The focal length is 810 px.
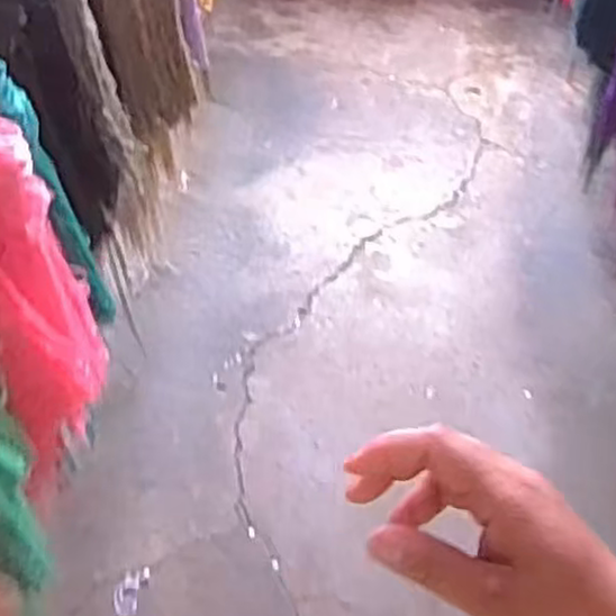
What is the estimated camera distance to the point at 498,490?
337 millimetres

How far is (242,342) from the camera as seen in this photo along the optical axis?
6.585ft

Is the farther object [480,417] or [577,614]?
[480,417]

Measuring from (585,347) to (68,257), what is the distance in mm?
1324

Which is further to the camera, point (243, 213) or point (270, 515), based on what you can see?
point (243, 213)

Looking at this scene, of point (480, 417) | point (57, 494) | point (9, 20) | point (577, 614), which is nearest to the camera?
point (577, 614)

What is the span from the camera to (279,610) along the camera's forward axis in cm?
152.1

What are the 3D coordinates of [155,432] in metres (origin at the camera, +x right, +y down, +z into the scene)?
(-0.337, 0.279, 1.835)

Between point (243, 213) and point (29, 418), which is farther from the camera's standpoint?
point (243, 213)

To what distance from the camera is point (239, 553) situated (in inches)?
62.41

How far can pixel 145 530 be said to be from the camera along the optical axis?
165.8 centimetres

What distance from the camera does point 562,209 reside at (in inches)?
90.97

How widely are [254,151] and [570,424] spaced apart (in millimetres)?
1247

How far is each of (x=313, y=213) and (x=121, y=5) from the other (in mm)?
946

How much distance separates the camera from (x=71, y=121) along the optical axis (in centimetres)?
118.0

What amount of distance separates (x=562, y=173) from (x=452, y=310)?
68.1cm

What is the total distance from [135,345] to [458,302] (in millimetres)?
816

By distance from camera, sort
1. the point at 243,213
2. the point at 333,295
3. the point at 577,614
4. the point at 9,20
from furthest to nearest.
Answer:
the point at 243,213 > the point at 333,295 > the point at 9,20 > the point at 577,614

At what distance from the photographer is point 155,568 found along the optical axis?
159.5cm

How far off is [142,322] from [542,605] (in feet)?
5.934

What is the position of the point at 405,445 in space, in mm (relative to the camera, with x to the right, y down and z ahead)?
(45, 63, 364)

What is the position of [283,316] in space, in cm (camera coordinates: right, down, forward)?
(-5.8, 2.3, 205.8)

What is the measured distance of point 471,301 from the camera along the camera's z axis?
2088 mm
